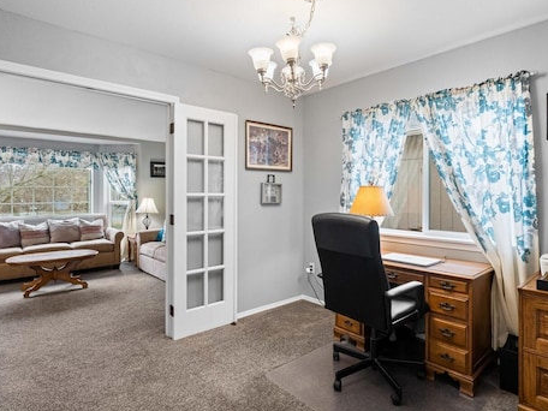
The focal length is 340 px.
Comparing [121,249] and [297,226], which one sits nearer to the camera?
[297,226]

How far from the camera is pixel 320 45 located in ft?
6.31

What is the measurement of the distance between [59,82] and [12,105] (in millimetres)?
2670

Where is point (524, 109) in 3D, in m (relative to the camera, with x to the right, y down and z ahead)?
(1.75, -0.67, 2.33)

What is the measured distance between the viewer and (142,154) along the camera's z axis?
6834 millimetres

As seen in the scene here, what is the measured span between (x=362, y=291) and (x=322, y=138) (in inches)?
85.8

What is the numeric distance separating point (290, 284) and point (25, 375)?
2.50 meters

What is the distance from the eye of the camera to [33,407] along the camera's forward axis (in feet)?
6.93

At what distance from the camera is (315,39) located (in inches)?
102

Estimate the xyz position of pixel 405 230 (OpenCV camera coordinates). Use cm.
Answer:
(129, 24, 330)

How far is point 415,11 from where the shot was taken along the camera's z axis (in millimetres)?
2194

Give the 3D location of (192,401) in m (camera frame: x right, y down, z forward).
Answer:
(-0.50, 1.22, 2.16)

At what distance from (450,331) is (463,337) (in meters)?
0.08

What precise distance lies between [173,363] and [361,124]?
2704 mm

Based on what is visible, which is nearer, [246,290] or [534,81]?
[534,81]

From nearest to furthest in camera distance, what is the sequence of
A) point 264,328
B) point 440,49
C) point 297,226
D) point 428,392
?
point 428,392 → point 440,49 → point 264,328 → point 297,226

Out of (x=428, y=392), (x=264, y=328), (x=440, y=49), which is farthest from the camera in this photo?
(x=264, y=328)

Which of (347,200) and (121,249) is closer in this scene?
(347,200)

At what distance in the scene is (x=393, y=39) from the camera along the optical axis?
103 inches

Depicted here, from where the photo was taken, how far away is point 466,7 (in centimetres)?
215

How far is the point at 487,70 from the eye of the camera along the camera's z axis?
2.56 metres

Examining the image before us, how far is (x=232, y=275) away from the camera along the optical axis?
11.3 ft

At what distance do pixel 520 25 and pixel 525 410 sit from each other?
248 cm
